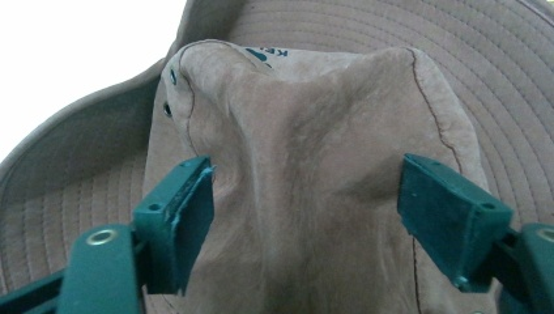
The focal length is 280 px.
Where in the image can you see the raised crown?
(307, 162)

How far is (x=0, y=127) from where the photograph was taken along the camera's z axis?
24.9 cm
